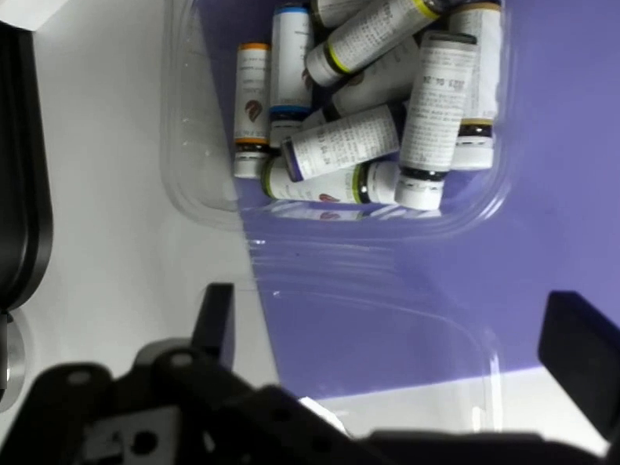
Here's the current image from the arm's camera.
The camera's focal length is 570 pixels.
The spot at 614,367 closer than 0.29 meters to the lens?
Answer: Yes
What's the distance to the spot at 71,241 from the camera position, in meters? Leave out the unit.
Answer: 0.435
i need the depth for the spot at 77,162
I need it in meters. Leave out the unit.
Answer: 0.431
From the camera's point of view, is the spot at 603,254 or the spot at 134,15 farther away?
Answer: spot at 134,15
